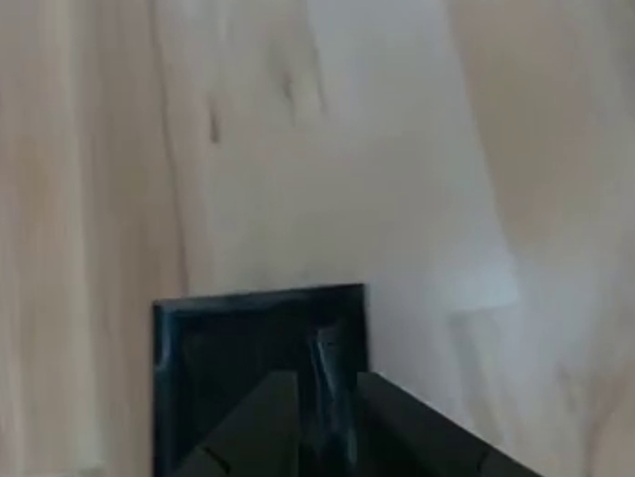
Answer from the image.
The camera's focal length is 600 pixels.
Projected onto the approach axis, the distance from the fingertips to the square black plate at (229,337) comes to 6.2 cm.
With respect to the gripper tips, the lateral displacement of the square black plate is 2.4 cm left.
